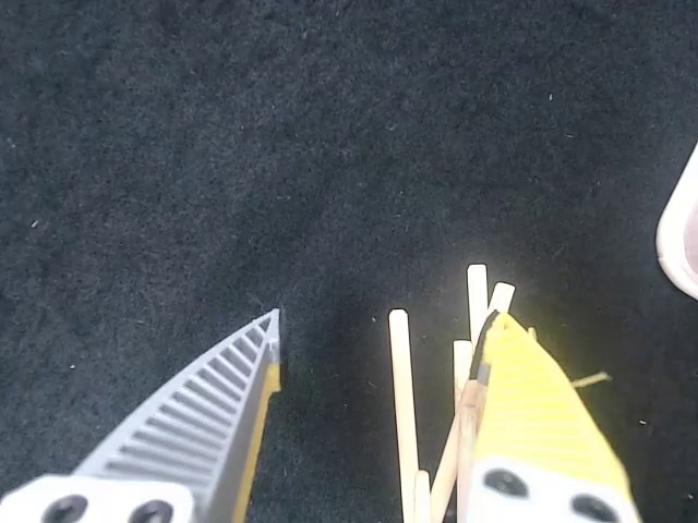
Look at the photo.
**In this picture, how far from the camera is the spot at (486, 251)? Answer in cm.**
Its depth is about 16.1 centimetres.

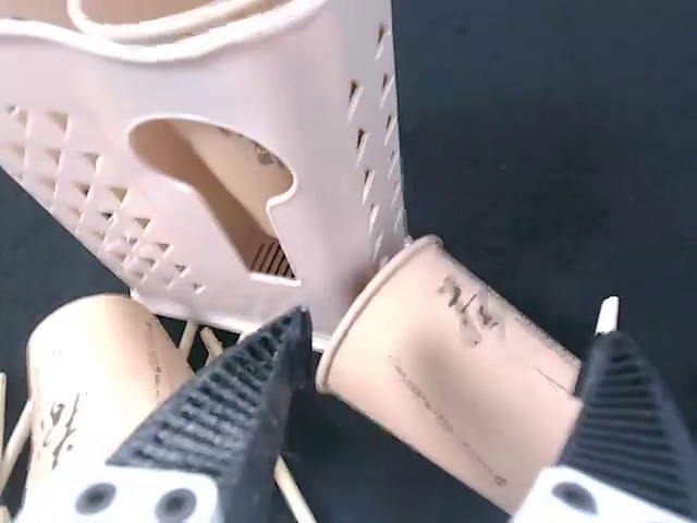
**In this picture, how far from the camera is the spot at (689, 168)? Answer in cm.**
Its depth is about 23.7 centimetres.

